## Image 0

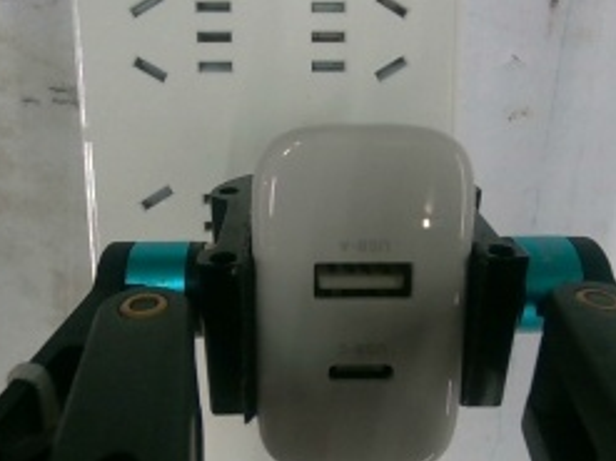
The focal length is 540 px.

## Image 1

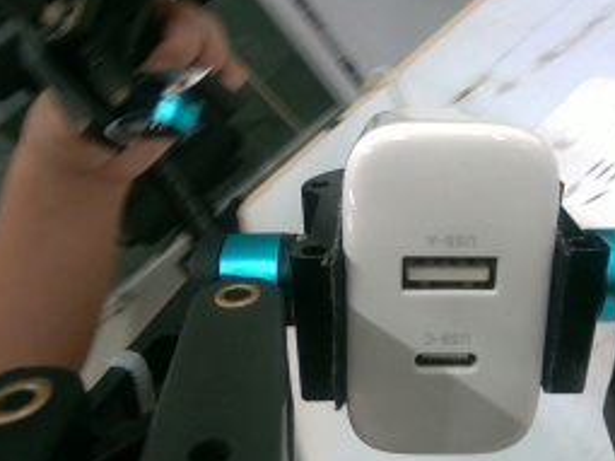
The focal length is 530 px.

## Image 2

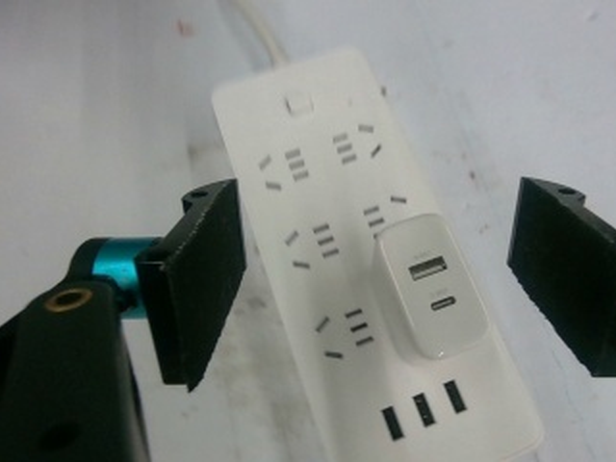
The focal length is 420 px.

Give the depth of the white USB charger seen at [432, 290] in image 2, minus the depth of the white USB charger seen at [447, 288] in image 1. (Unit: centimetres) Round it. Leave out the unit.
5
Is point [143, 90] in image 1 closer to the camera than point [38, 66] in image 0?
no
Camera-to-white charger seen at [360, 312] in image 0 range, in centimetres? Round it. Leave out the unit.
6
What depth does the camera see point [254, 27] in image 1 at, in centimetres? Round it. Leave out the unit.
215
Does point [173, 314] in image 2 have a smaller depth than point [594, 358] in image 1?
yes
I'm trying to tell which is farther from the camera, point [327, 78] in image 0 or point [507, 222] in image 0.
point [507, 222] in image 0
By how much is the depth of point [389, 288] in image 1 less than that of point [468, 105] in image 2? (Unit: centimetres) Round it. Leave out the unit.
16
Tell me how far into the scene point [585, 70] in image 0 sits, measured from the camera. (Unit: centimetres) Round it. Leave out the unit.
16
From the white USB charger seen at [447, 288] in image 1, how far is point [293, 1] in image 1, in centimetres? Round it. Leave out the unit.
215
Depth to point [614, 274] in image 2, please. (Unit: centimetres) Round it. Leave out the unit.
7
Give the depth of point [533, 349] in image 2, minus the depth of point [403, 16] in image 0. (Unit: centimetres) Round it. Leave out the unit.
7
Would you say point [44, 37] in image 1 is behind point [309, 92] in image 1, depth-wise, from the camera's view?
no
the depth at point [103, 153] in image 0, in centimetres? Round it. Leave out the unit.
12
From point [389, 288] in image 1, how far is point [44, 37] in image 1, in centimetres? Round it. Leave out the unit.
23
